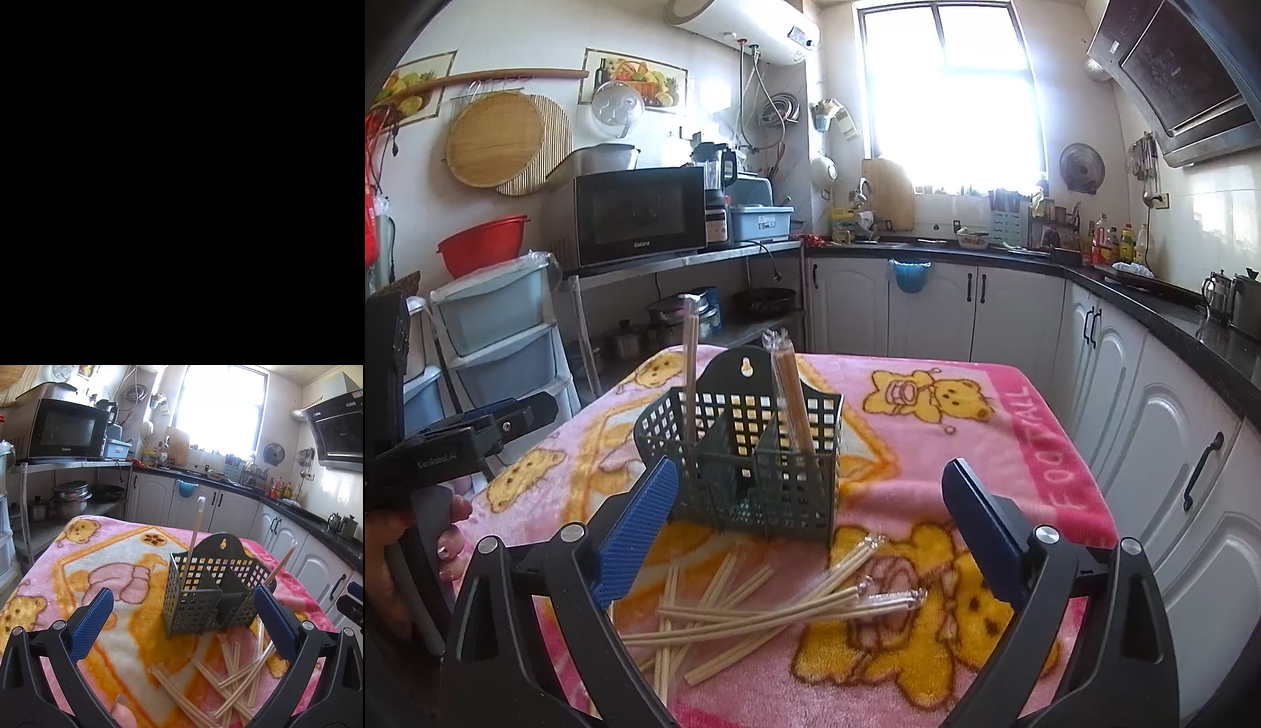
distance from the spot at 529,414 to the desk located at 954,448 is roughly 43.3 cm
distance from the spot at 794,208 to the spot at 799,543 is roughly 191.9 cm
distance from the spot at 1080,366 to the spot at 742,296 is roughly 150.8 cm
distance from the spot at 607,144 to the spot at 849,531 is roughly 104.8 cm
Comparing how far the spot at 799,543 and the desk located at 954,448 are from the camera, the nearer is the spot at 799,543.
